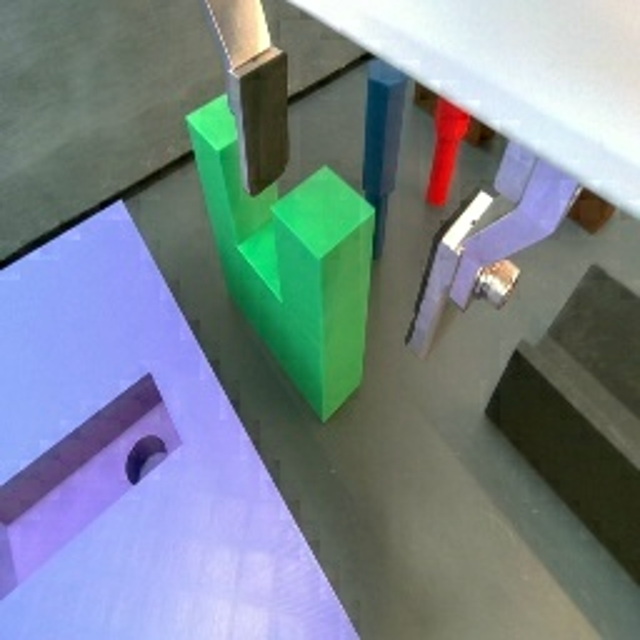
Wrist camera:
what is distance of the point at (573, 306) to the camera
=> Looks like 227 mm.
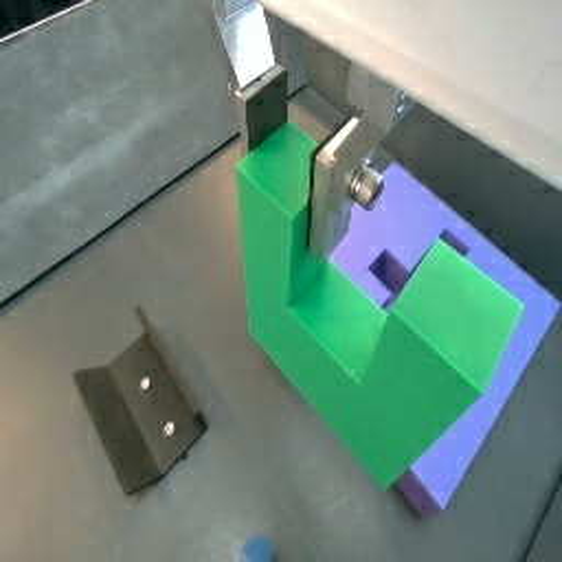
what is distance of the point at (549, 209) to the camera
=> Looks like 404 mm.
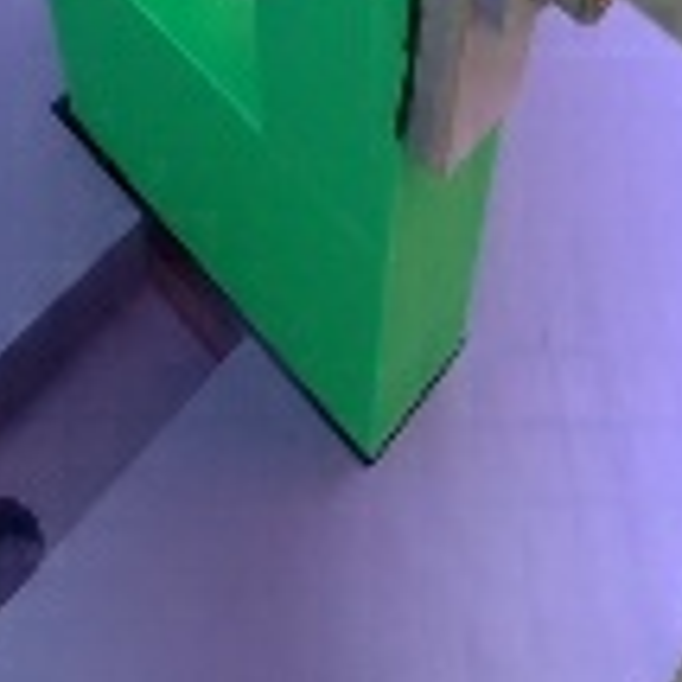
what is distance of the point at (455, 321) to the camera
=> Looks like 207 mm.
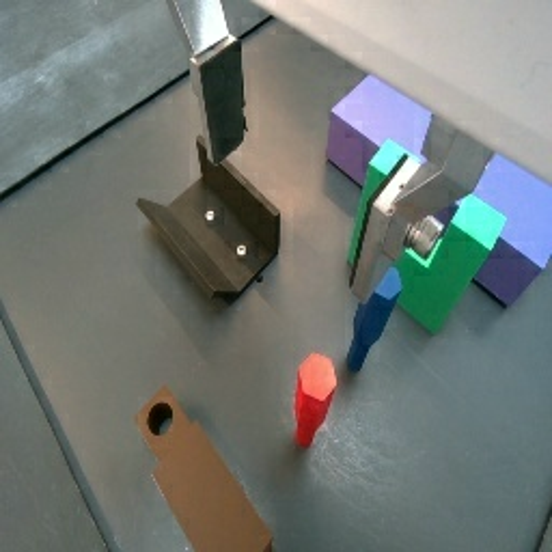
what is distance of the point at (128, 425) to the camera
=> Looks like 281 mm.
